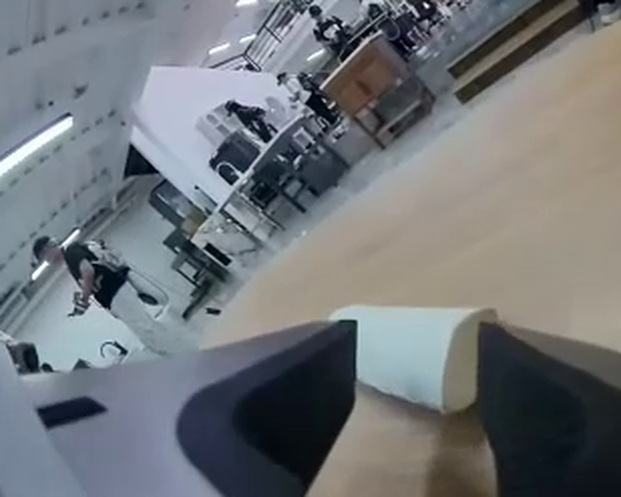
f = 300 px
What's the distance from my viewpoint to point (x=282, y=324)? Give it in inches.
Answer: It's 14.4in away.
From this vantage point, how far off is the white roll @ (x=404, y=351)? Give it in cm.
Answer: Around 12.5cm.
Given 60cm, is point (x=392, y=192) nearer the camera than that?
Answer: Yes.
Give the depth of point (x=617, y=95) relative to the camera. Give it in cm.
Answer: The depth is 10.7cm.
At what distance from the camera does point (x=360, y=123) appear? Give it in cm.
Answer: 234.9cm.
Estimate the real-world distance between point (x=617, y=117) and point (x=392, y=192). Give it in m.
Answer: roughly 0.245m
